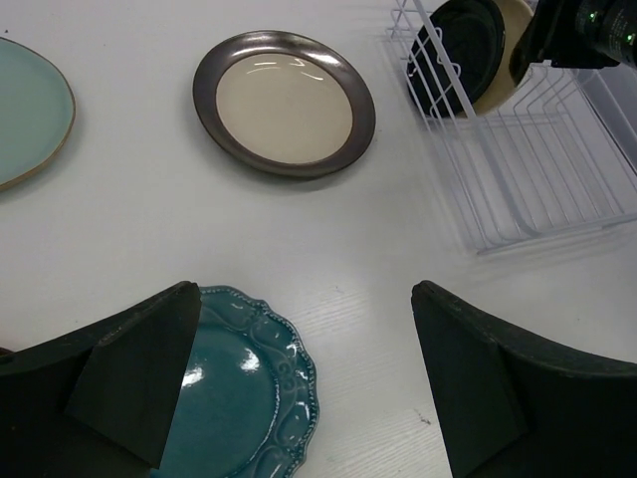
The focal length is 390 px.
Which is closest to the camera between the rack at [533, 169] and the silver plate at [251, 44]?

silver plate

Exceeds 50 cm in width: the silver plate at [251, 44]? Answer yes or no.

no

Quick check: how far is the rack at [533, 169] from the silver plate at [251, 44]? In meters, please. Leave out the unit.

0.441

